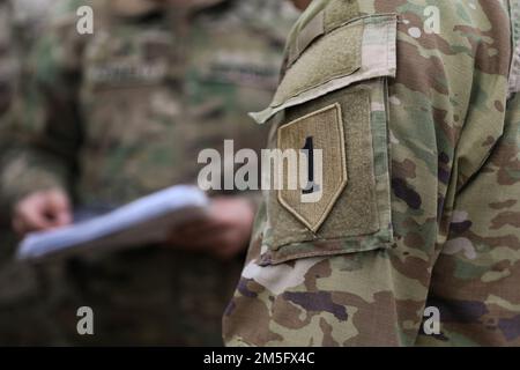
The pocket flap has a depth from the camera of 1025 mm.
